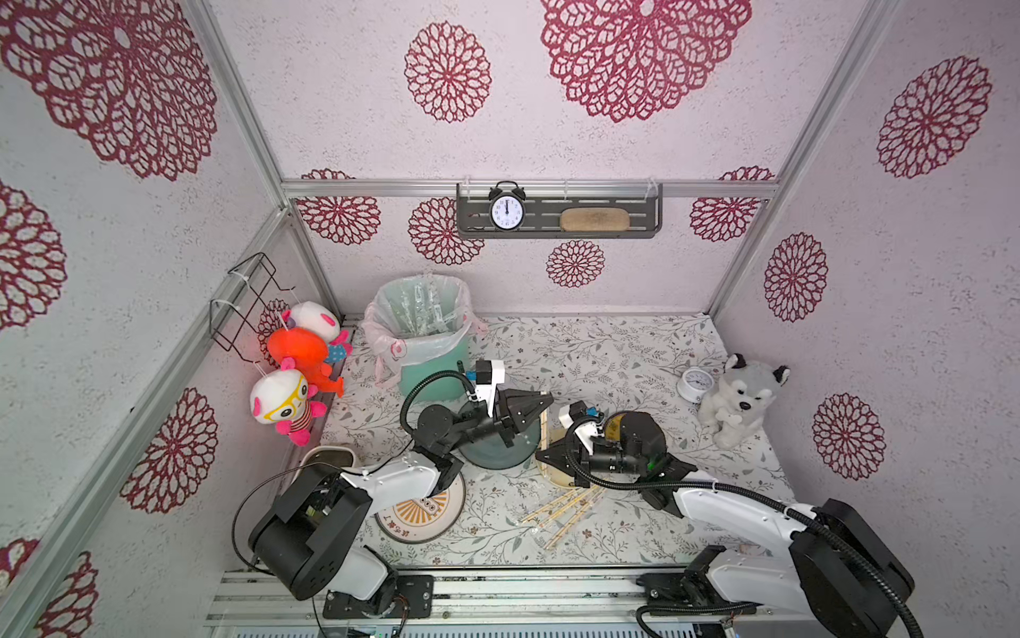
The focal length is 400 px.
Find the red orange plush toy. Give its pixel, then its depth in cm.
(317, 370), 98.2 cm
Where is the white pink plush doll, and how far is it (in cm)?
(339, 342), 104.4 cm
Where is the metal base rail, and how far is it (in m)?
(689, 594), 0.680 m
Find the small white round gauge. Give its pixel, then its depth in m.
(694, 383), 1.031 m
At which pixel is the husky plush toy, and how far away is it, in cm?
(736, 407), 85.6 cm
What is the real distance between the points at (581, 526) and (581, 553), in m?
0.05
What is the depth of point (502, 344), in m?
1.17
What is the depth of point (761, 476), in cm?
91.6
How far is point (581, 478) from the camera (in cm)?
69.1
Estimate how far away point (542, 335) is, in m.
1.20
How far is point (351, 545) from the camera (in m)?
0.47
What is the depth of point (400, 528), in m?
0.83
